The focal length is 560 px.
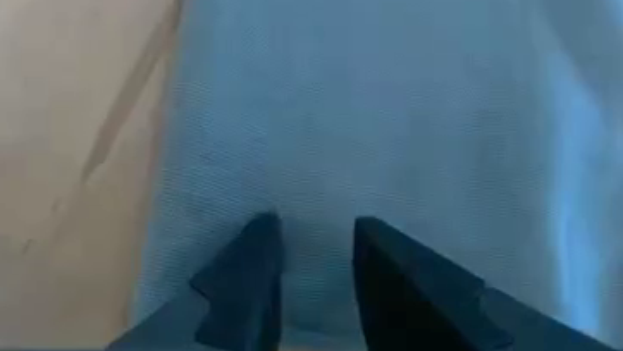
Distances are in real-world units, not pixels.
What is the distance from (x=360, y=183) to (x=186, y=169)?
36 millimetres

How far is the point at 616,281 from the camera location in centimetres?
14.5

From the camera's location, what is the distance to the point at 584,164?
0.464ft

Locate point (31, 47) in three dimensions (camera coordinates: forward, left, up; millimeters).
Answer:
(91, 48, 22)

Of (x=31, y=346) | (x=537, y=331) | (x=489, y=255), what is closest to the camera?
(x=537, y=331)

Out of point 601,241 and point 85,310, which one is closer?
point 85,310

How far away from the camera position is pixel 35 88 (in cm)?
9.1

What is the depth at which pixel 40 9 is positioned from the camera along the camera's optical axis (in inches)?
3.61

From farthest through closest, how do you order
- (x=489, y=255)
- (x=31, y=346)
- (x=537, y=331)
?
(x=489, y=255) → (x=31, y=346) → (x=537, y=331)

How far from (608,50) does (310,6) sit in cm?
8.6

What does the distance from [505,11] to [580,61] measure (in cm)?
2.6

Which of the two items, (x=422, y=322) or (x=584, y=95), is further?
(x=584, y=95)

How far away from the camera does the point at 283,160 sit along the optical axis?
10.8cm

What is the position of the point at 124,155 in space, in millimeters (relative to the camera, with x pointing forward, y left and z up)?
(96, 33, 4)

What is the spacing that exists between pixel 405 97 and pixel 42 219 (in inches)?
3.01

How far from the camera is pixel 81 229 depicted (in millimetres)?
92

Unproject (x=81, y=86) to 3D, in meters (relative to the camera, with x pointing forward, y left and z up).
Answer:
(0.094, 0.040, 0.015)

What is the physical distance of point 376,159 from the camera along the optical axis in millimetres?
118

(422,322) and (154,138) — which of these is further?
(154,138)

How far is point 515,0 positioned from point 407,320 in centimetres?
9.1

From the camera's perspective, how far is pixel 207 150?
102 millimetres

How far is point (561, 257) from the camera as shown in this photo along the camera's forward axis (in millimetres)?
133

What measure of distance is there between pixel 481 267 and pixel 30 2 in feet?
0.343
